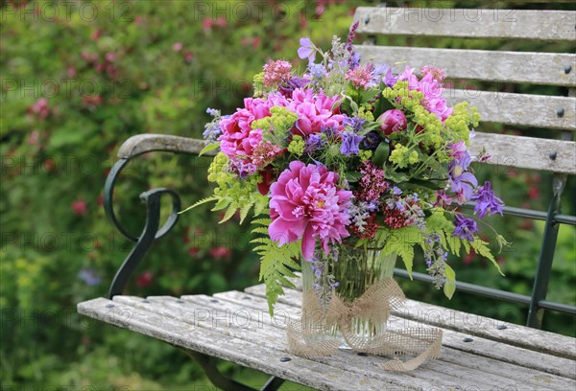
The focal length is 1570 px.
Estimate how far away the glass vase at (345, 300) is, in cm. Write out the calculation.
Edge pixels: (302, 289), (399, 289)
Actual span ≈ 15.5 cm
Span in the image = 399 − 302 = 97 px
Distance = focal length × actual span / span in the image = 1570 × 15.5 / 97 = 250.9 cm
